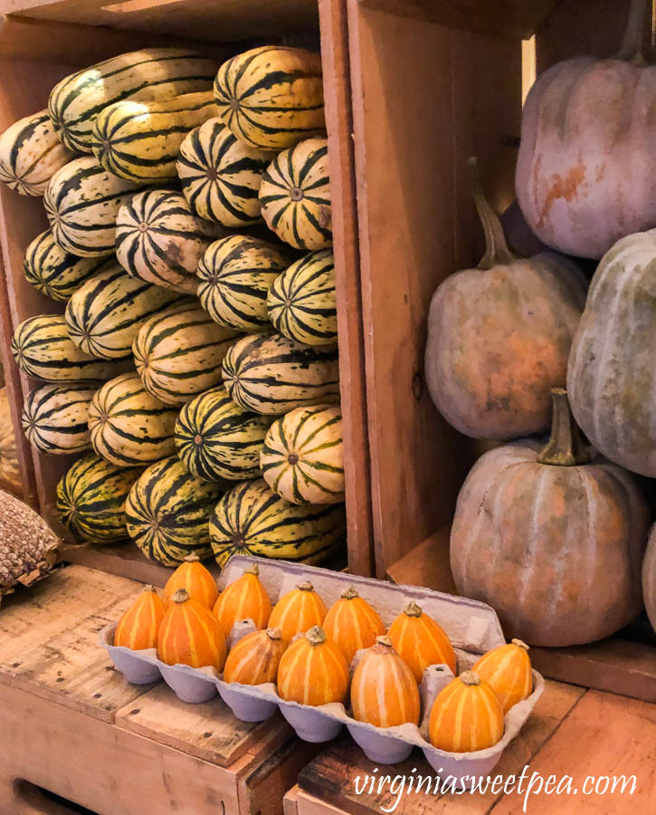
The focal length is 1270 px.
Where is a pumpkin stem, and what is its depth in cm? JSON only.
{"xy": [489, 225], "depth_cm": 103.4}
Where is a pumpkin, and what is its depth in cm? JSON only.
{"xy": [501, 336], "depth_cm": 99.9}
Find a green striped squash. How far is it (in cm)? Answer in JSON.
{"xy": [124, 84], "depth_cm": 112.9}
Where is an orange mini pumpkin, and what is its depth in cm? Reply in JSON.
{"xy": [384, 687], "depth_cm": 87.4}
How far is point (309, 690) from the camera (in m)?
0.893
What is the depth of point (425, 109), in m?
1.047
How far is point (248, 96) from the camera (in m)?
1.014
